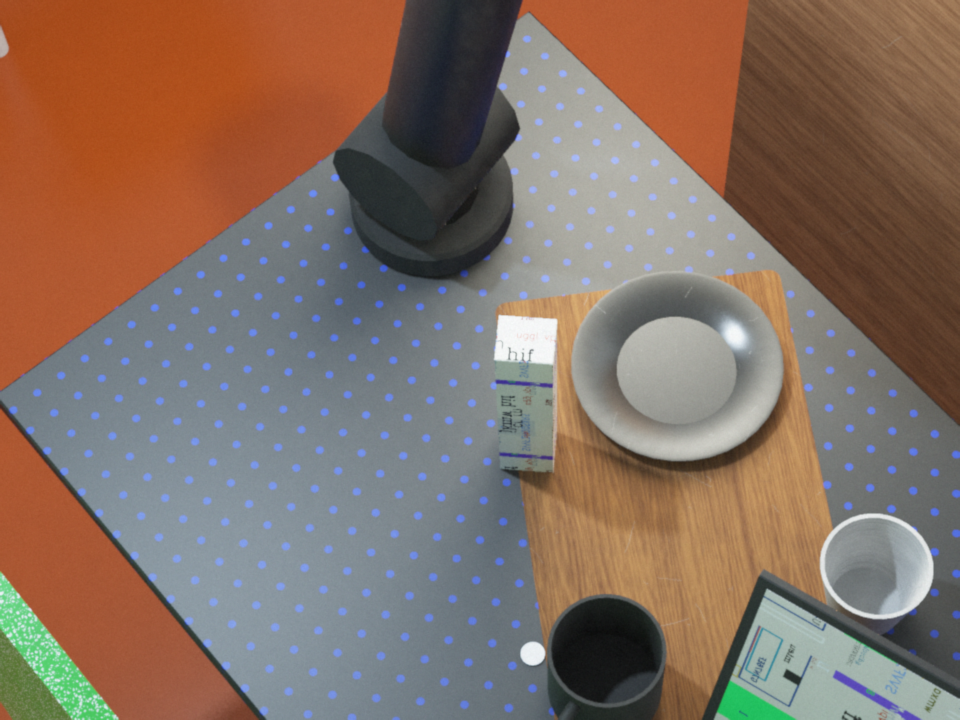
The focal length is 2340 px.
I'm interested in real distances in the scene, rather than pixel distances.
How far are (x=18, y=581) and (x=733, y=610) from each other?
3.746 ft

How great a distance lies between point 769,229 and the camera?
279.0cm

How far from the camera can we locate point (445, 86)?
1756mm

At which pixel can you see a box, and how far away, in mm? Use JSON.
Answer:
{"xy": [526, 392], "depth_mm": 1792}

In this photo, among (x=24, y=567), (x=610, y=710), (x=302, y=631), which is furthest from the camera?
(x=24, y=567)

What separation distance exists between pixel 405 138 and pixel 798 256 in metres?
1.010

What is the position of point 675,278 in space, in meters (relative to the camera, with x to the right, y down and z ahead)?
(0.166, -0.069, 1.986)

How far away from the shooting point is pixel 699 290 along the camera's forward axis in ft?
6.502

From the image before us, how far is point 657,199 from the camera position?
203.8 centimetres

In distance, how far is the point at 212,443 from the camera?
6.386ft

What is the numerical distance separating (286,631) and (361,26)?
1362 millimetres

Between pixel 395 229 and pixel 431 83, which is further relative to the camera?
pixel 395 229

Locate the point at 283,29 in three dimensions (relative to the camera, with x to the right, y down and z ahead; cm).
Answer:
(-25.8, -43.3, 306.7)

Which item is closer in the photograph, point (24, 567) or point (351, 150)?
point (351, 150)

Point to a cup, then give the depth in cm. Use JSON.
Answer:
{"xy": [875, 570], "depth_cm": 187.4}

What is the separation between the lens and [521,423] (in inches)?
72.57

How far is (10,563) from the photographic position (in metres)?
2.744

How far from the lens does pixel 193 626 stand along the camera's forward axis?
187.5 centimetres

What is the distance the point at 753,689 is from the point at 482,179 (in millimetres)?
501
